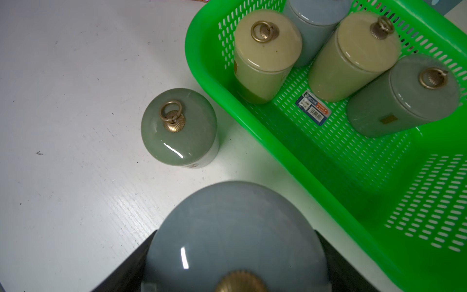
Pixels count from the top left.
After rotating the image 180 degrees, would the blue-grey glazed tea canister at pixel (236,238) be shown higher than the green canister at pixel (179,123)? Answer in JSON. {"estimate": "yes"}
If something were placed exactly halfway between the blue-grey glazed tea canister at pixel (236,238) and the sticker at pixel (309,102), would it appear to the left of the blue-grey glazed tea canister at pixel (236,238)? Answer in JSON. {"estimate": "no"}
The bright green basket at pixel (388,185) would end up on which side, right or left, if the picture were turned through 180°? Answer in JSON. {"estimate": "left"}
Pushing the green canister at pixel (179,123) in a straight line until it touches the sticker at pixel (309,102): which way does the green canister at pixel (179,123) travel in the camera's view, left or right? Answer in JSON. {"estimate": "right"}
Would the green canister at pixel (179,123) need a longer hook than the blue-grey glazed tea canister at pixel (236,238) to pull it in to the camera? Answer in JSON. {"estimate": "yes"}
